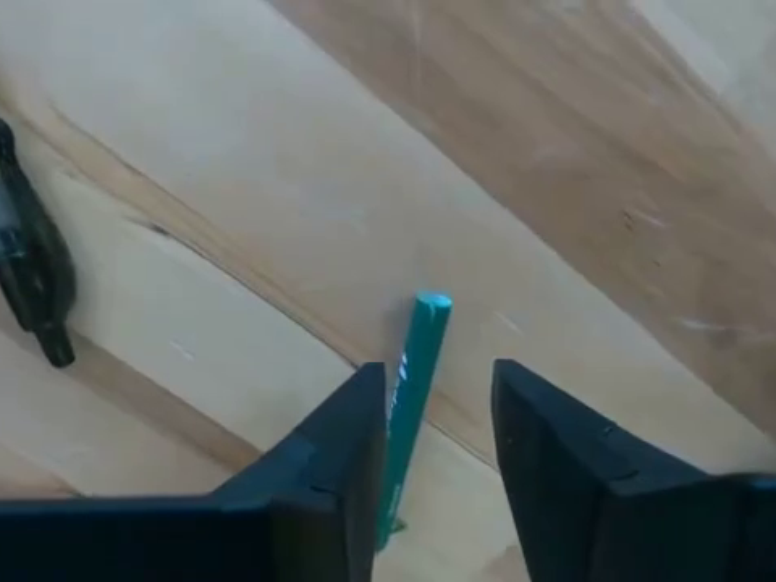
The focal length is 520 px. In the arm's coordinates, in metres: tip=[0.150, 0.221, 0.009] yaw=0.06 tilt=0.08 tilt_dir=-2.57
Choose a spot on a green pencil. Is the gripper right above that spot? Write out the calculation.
Green pencil: at (416, 364)
Going straight down, the gripper lands at: (437, 343)
Offset right in the picture ≈ -0.005 m
Offset up in the picture ≈ -0.006 m
Picture right, in the arm's axes = (cos(yaw), sin(yaw)) = (cos(0.06), sin(0.06)) = (0.998, 0.060)
Picture up, in the arm's axes = (-sin(yaw), cos(yaw)) = (-0.060, 0.998)
Move = offset right × picture right + offset up × picture up = -0.005 × (0.998, 0.060) + (-0.006) × (-0.060, 0.998) = (-0.005, -0.006) m
Goal = tip + move = (0.150, 0.221) + (-0.005, -0.006) = (0.145, 0.215) m
Distance to move = √((-0.005)² + (-0.006)²) = 0.008 m
Lined up (within 0.02 m)? 0.008 < 0.02, so yes
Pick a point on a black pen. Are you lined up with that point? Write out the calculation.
Black pen: at (13, 243)
Going straight down, the gripper lands at: (437, 343)
Offset right in the picture ≈ -0.094 m
Offset up in the picture ≈ 0.026 m
Picture right, in the arm's axes = (cos(yaw), sin(yaw)) = (cos(0.06), sin(0.06)) = (0.998, 0.060)
Picture up, in the arm's axes = (-sin(yaw), cos(yaw)) = (-0.060, 0.998)
Move = offset right × picture right + offset up × picture up = -0.094 × (0.998, 0.060) + 0.026 × (-0.060, 0.998) = (-0.095, 0.020) m
Goal = tip + move = (0.150, 0.221) + (-0.095, 0.020) = (0.055, 0.241) m
Distance to move = √((-0.095)² + 0.020²) = 0.097 m
Lined up (within 0.02 m)? 0.097 ≥ 0.02, so no
